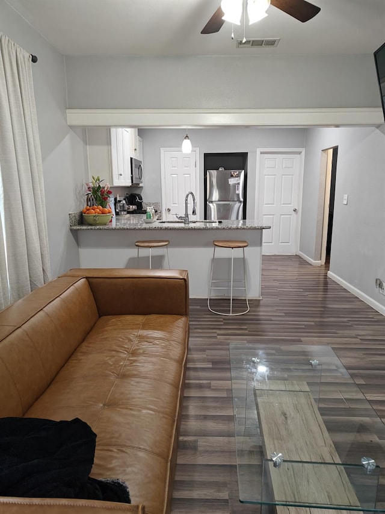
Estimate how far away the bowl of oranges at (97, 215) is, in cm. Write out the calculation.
Edges: (81, 215), (112, 215)
True size ~ 36.5 cm
Size in pixels = 112 - 81 = 31 px
Focal length ~ 330 px
Distance = focal length * true size / size in pixels = 330 * 36.5 / 31 = 388.5 cm
